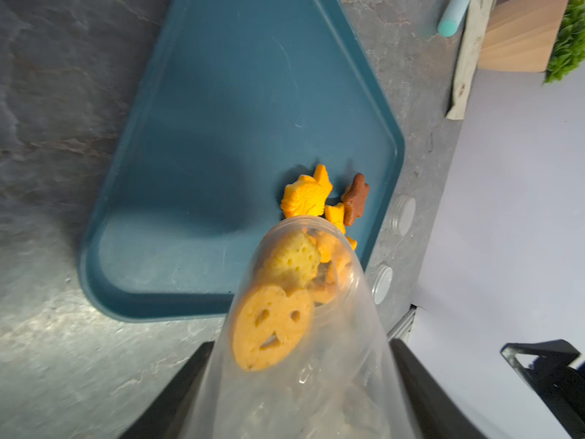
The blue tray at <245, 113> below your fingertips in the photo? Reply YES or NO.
NO
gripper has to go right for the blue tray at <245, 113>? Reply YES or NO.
NO
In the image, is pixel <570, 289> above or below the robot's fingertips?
above
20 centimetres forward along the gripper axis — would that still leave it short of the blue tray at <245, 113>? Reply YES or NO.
NO
